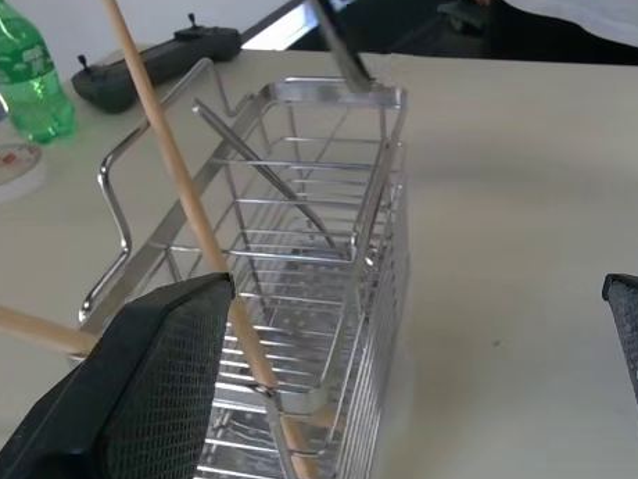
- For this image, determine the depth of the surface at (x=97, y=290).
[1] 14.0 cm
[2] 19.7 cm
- 2
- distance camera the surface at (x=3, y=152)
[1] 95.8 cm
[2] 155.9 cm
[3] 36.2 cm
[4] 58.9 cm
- 4
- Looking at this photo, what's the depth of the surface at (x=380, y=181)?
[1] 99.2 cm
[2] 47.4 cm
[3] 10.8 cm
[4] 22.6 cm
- 4
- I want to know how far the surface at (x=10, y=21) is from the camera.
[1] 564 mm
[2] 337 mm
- 1
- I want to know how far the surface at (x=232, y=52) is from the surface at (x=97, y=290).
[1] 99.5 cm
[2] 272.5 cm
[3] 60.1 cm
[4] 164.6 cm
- 3
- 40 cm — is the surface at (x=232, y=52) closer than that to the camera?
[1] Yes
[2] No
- 2
